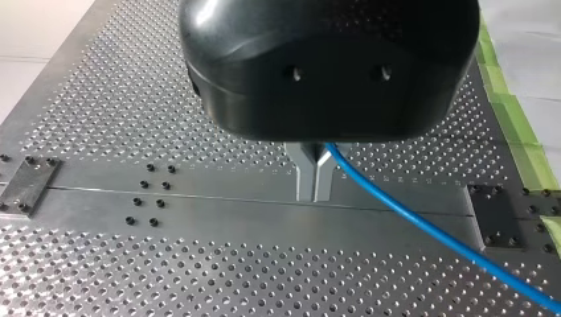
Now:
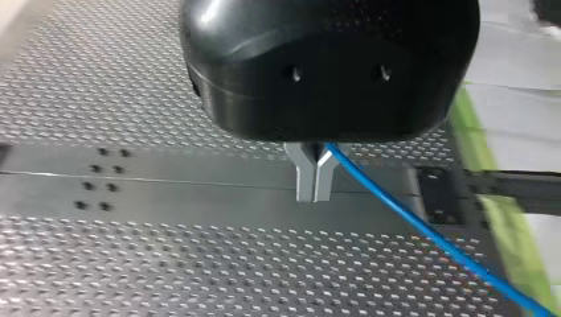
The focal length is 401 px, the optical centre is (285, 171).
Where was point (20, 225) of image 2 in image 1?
[74, 240]
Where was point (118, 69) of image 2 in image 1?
[164, 86]
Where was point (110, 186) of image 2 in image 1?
[159, 203]
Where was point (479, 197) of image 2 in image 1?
[540, 218]
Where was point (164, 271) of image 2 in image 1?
[212, 290]
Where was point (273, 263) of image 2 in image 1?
[321, 285]
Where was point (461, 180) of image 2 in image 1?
[519, 200]
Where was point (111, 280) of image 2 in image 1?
[162, 298]
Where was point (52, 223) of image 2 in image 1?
[104, 239]
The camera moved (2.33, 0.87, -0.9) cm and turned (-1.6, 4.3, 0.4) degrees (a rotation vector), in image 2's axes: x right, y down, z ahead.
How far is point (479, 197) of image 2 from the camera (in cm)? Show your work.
In image 1: (540, 218)
Lens distortion: small
Without the rotation = (540, 218) rotated by (1.6, -4.3, -0.4) degrees = (499, 203)
Parallax in x = 499 - 479 = 20 px
Pixels from centre = 499 - 285 = 214 px
Depth = (focal length * move right - pixels from centre * move ahead) / parallax = (401 * 2.33 - 214 * (-0.9)) / 20 = (934.33 - (-192.6)) / 20 = 1126.93 / 20 = 56.3 cm
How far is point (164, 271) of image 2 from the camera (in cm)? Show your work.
In image 1: (212, 290)
Lens distortion: small
Without the rotation = (212, 290) rotated by (1.6, -4.3, -0.4) degrees = (182, 280)
Parallax in x = 182 - 164 = 18 px
Pixels from centre = 182 - 285 = -103 px
Depth = (focal length * move right - pixels from centre * move ahead) / parallax = (401 * 2.33 - (-103) * (-0.9)) / 18 = (934.33 - 92.7) / 18 = 841.63 / 18 = 46.8 cm
